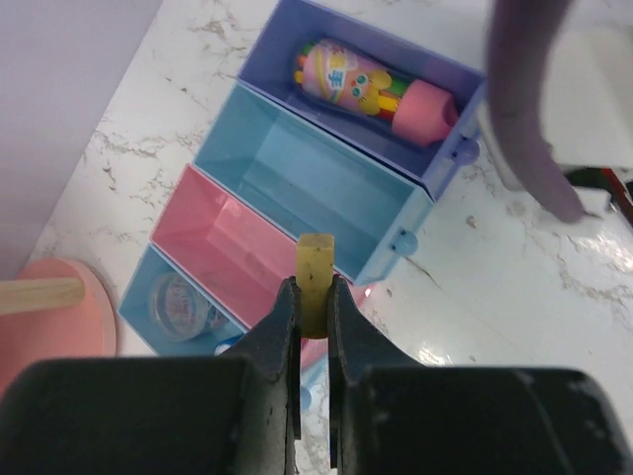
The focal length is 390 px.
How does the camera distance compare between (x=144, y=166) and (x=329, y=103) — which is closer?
(x=329, y=103)

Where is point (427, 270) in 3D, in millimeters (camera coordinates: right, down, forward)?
(84, 25, 307)

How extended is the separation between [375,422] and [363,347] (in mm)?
51

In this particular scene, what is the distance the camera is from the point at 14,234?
1.510 ft

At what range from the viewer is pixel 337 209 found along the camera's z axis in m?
0.335

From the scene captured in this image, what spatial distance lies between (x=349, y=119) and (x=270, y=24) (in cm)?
9.6

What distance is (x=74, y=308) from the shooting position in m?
0.416

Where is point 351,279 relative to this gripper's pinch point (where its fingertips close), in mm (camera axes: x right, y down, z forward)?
(22, 9, 114)

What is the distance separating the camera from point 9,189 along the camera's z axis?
1.392ft

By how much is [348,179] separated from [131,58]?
0.992 ft

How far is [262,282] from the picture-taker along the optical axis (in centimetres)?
36.0

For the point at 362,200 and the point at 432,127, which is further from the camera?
the point at 362,200

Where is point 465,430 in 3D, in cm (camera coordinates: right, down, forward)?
(1.1, 1.5, 3.0)

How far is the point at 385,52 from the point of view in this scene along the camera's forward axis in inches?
10.48

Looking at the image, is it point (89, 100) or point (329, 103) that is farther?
point (89, 100)

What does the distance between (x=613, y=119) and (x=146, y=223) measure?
1.346ft

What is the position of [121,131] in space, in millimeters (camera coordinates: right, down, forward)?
(-229, -123, 439)

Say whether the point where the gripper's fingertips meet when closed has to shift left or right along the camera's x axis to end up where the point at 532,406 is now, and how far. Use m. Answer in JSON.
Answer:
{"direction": "right", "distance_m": 0.019}

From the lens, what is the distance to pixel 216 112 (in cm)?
38.9

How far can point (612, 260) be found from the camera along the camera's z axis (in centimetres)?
26.1

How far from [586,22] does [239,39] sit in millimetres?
294

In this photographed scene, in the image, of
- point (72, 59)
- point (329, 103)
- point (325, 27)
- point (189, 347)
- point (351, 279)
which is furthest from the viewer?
point (72, 59)

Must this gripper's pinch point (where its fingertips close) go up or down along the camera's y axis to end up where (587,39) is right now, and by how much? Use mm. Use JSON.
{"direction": "up", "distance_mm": 89}

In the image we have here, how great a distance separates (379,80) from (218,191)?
0.173 metres

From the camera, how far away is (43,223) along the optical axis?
48.0 cm

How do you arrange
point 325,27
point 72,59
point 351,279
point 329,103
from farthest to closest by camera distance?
point 72,59 > point 329,103 > point 325,27 > point 351,279

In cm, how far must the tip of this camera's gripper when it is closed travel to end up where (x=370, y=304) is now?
18.3
